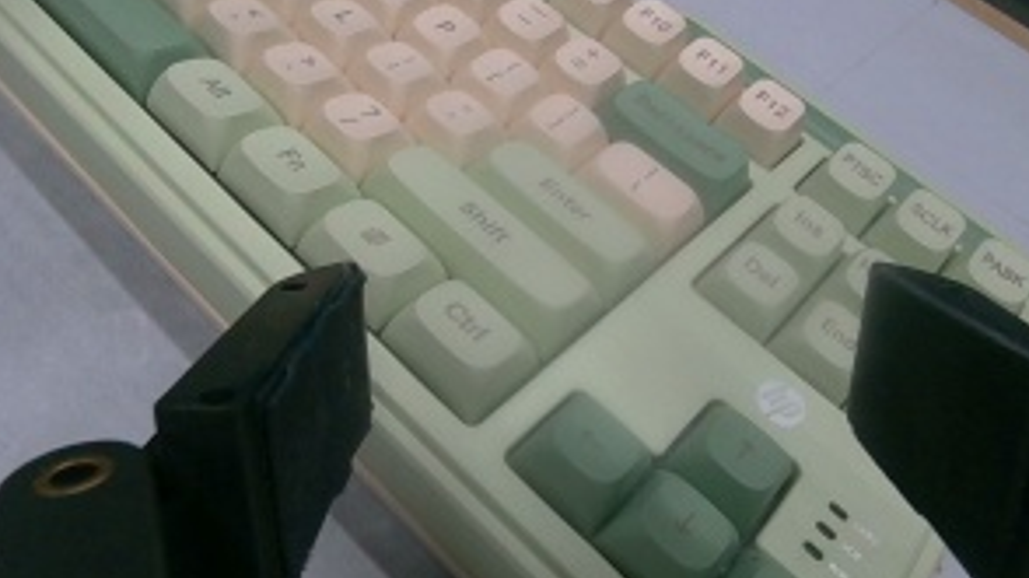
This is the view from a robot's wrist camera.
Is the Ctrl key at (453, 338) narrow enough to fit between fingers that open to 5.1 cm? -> yes
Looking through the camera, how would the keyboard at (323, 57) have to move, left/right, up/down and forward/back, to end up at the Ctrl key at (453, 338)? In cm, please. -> right: 3.2 cm; down: 5.8 cm; back: 3.4 cm
